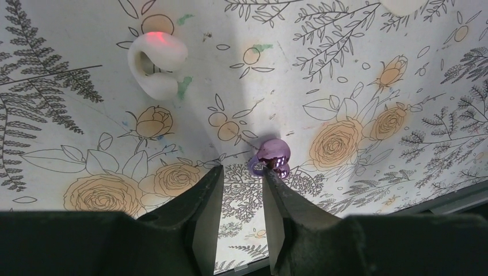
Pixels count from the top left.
1. If the picture were reflected across its vertical centre line, is the white earbud near [155, 63] then to the left or right of the purple earbud near [271, 153]?
A) right
B) left
A
2. Knock the white earbud near [155, 63] into the purple earbud near [271, 153]: which way does the purple earbud near [271, 153] go on camera, right or left?
A) left
B) right
B
